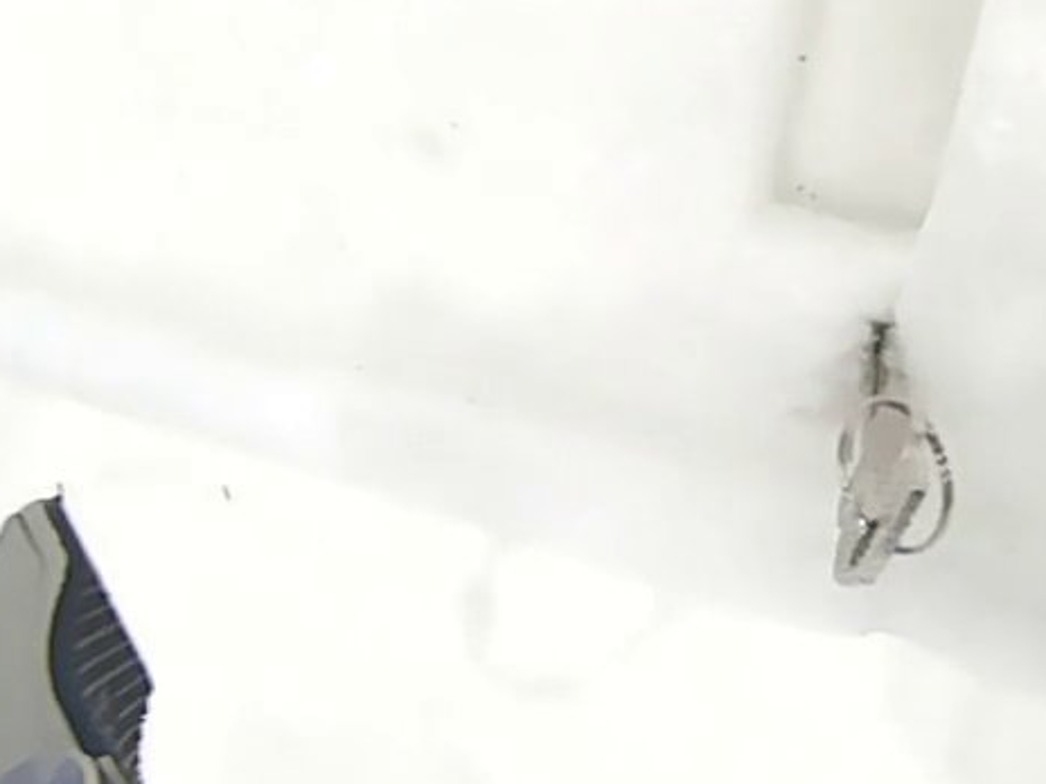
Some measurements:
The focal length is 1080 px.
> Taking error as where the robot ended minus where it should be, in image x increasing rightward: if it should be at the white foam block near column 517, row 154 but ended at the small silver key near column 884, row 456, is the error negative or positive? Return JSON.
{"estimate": "positive"}
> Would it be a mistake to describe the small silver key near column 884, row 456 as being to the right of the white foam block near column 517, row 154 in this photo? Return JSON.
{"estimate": "no"}
